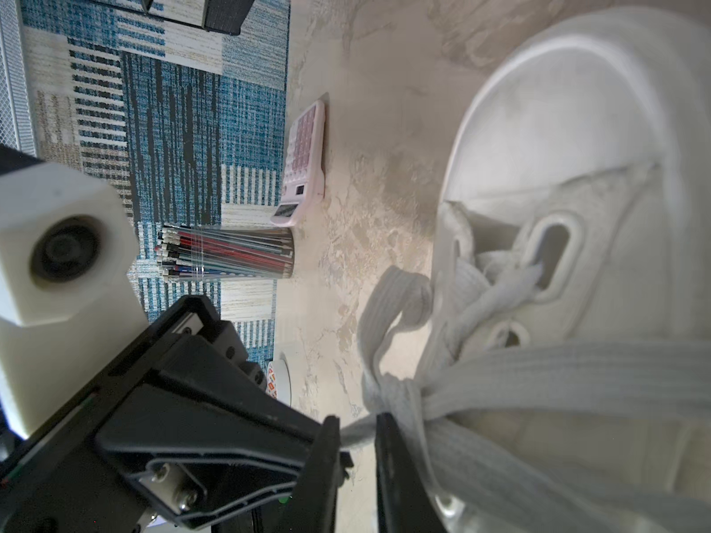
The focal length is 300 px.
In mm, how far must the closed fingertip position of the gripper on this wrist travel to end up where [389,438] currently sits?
18

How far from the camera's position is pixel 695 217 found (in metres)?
0.067

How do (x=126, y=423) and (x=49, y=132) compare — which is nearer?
(x=126, y=423)

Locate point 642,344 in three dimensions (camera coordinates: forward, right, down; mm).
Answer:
(68, 66, 17)

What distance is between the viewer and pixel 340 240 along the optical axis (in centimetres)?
33.4

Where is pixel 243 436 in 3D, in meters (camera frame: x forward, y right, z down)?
(0.104, -0.038, 0.054)

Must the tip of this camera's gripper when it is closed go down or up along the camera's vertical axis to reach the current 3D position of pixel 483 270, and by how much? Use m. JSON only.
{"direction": "up", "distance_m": 0.048}

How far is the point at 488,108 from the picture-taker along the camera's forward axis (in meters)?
0.100

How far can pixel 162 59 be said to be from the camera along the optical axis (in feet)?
1.596

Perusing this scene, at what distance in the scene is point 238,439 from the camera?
0.103 m

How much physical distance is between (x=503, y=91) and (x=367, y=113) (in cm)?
19.8

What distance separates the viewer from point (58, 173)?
0.082m

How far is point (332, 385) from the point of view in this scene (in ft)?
1.206

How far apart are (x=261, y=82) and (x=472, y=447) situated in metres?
0.633

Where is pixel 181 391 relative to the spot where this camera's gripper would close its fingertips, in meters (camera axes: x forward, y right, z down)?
(0.024, -0.068, -0.003)

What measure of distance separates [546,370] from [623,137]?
2.22 inches

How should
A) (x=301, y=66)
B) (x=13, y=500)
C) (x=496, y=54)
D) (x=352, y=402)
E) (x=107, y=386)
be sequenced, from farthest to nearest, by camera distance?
(x=301, y=66)
(x=352, y=402)
(x=496, y=54)
(x=107, y=386)
(x=13, y=500)

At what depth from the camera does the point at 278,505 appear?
0.473m

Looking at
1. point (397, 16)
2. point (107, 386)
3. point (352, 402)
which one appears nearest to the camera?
point (107, 386)

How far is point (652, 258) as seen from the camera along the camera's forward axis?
70mm

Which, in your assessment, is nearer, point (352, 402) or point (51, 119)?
point (352, 402)

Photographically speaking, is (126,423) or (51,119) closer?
(126,423)

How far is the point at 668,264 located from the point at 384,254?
0.193 meters

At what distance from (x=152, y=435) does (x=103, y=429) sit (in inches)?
0.64

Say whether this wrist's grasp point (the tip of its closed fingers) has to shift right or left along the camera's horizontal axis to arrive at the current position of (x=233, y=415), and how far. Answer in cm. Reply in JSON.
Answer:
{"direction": "left", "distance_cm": 4.5}

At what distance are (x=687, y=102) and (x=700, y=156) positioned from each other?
0.039 ft

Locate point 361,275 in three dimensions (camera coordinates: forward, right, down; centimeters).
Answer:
(29.4, 0.5, 0.8)
